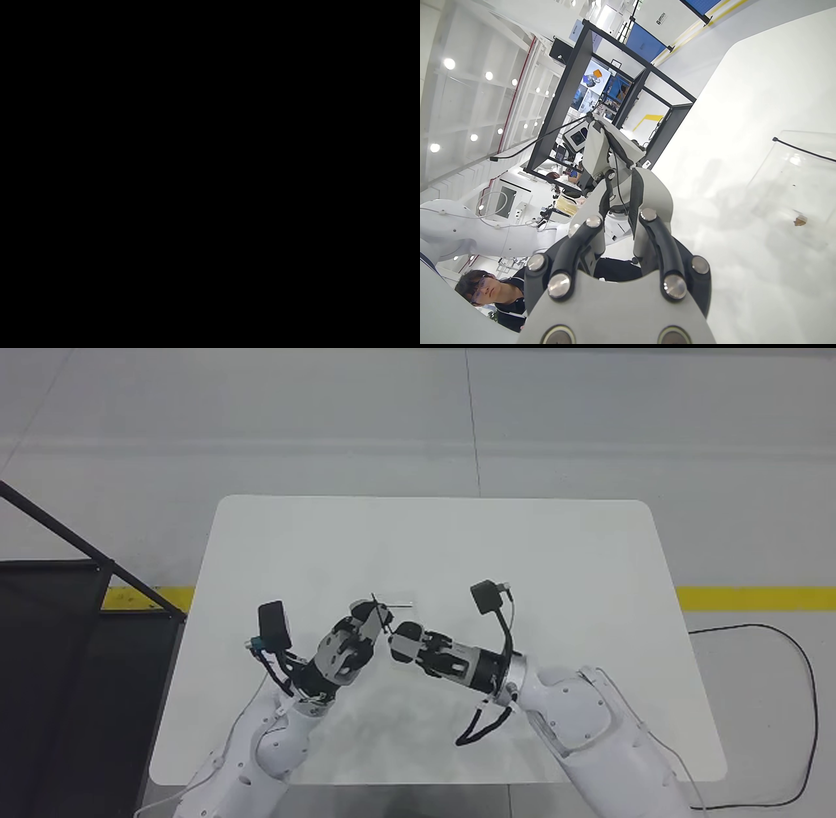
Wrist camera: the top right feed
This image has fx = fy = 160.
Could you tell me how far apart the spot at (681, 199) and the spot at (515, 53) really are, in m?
4.840
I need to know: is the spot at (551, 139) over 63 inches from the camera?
No.
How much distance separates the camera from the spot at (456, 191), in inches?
115.6
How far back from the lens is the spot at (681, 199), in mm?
366
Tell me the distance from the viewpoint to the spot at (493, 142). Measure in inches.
157.9
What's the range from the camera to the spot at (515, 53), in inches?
133.5
